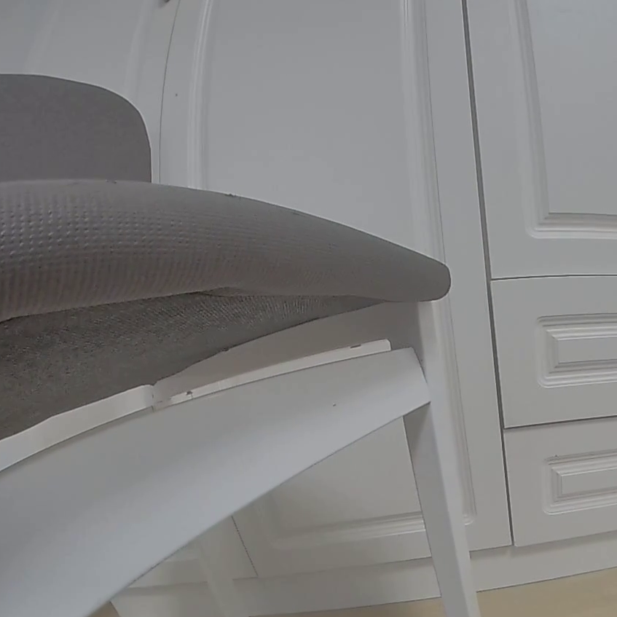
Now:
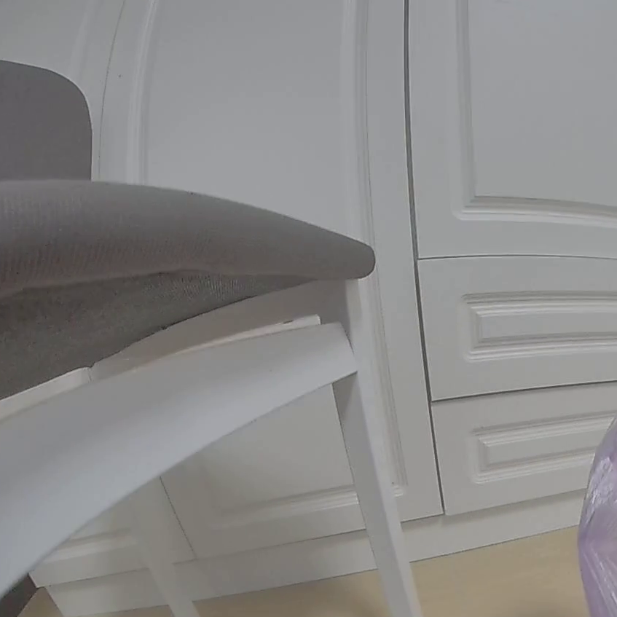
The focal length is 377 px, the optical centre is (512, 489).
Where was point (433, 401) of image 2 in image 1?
[506, 429]
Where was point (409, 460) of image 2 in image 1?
[478, 489]
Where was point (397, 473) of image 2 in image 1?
[466, 501]
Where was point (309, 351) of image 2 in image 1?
[379, 380]
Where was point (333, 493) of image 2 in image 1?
[400, 519]
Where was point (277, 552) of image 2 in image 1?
[340, 575]
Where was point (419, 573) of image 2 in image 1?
[485, 604]
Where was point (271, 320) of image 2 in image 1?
[338, 344]
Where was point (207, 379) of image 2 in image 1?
[258, 417]
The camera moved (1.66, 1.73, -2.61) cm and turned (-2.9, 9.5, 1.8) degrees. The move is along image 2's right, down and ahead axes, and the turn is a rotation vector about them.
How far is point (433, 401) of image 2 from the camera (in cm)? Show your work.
Same point in image 1: (506, 429)
Lens distortion: small
Without the rotation = (506, 429) rotated by (2.9, -9.5, -1.8) degrees = (440, 409)
Disparity in y = 409 - 401 = 8 px, too small to triangulate
Estimated depth: about 50.1 cm
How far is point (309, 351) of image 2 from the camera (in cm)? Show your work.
Same point in image 1: (379, 380)
Lens distortion: too large to triangulate
Estimated depth: about 20.5 cm
